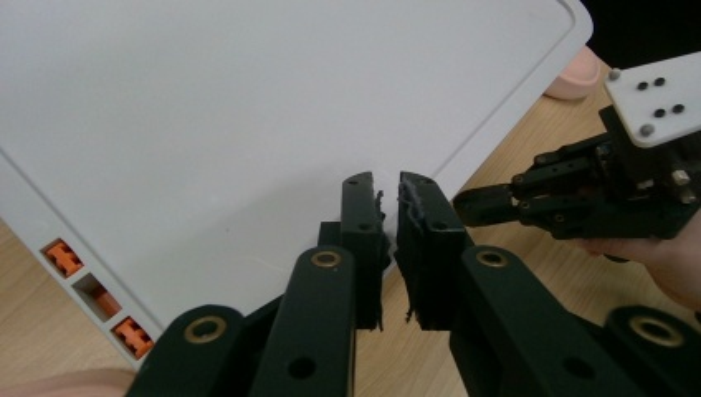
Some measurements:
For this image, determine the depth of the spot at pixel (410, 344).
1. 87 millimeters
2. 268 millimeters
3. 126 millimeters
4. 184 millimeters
2
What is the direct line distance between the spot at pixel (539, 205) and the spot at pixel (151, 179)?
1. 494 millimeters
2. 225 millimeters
2
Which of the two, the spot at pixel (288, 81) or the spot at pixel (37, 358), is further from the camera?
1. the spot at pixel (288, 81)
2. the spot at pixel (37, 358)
2
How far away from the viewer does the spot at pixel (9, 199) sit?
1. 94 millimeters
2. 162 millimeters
1
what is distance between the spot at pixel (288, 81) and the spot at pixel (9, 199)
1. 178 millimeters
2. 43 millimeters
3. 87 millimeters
3
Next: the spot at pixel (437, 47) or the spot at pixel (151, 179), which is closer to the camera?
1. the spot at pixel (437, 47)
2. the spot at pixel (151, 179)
2
